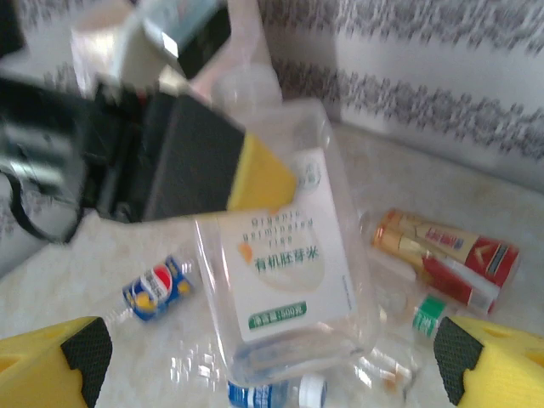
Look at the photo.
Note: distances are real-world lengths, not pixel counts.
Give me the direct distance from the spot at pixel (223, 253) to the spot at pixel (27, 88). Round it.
12 cm.
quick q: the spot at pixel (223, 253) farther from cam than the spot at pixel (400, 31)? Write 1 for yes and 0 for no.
0
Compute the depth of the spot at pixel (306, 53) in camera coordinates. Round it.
59 cm.
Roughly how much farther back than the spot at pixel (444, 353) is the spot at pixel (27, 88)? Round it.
6 cm.
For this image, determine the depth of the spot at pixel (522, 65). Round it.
36 cm.
